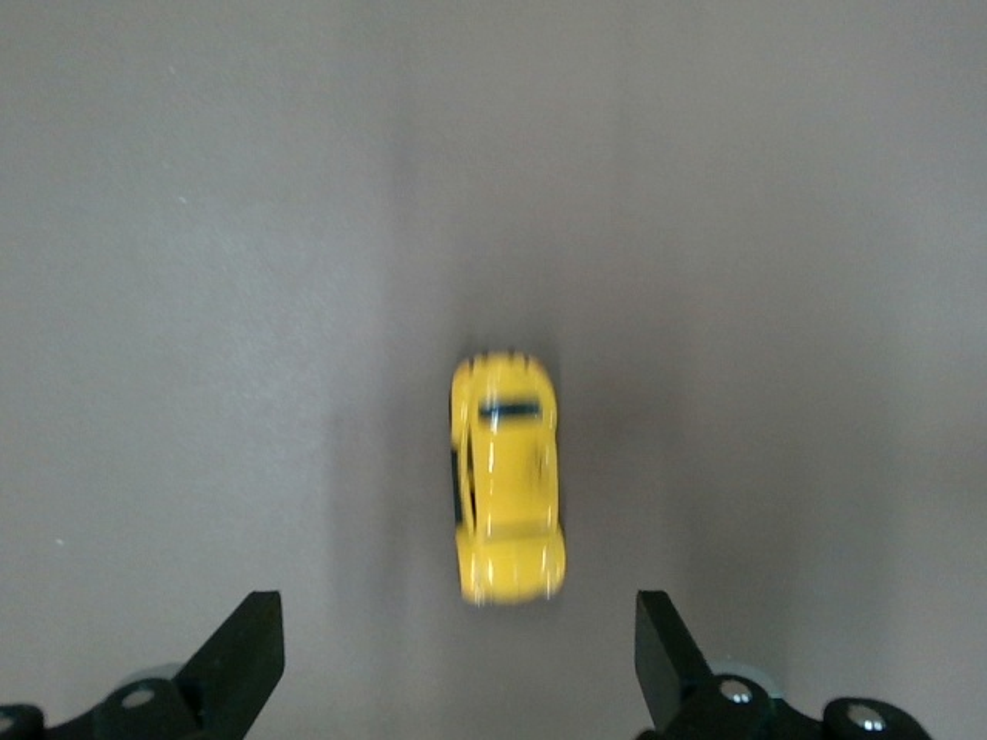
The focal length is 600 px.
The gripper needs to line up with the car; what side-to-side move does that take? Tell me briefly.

13mm right.

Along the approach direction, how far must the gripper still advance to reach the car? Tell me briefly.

62mm from the fingertips.

